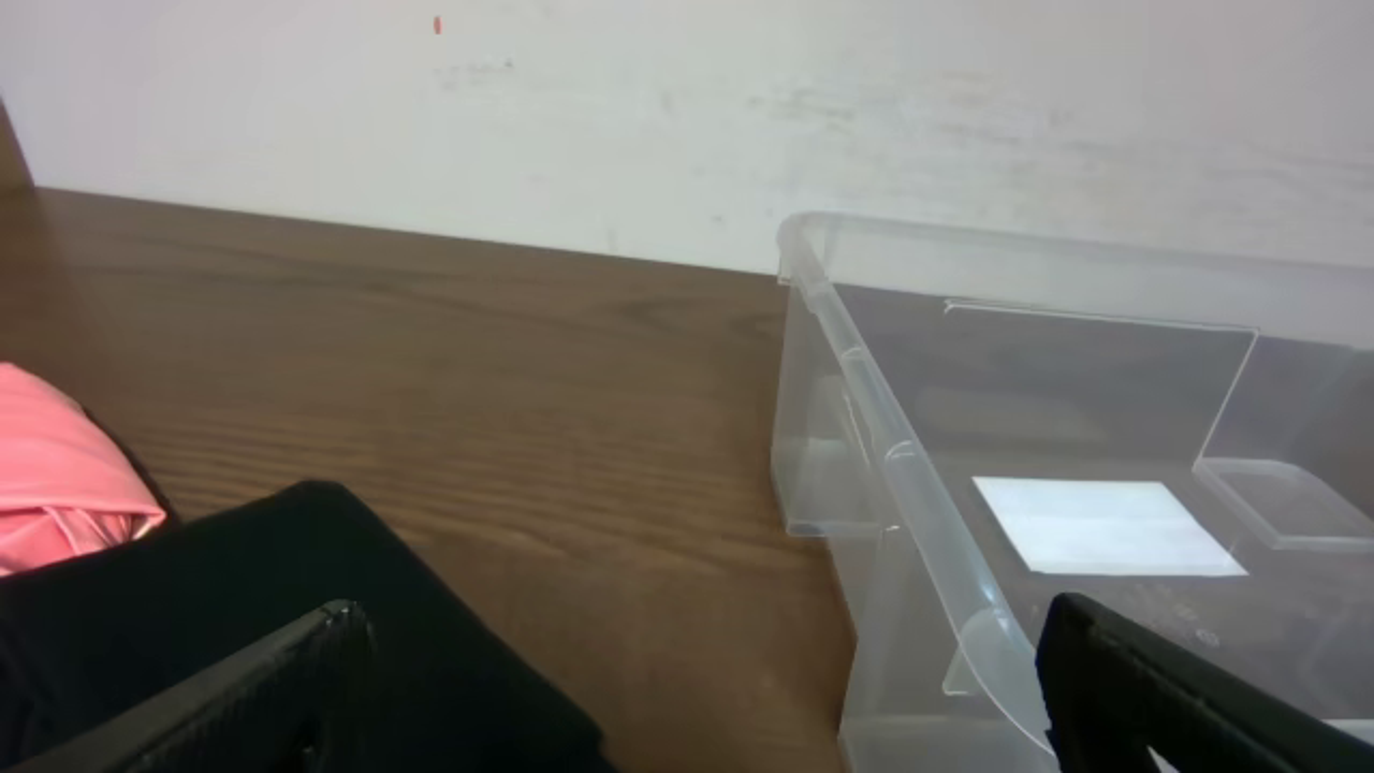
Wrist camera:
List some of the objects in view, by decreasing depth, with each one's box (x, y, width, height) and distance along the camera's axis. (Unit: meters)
clear plastic bin: [773, 215, 601, 558], 0.378 m
white paper: [975, 477, 270, 101], 0.365 m
pink cloth: [0, 363, 165, 212], 0.271 m
black cloth: [0, 483, 610, 288], 0.200 m

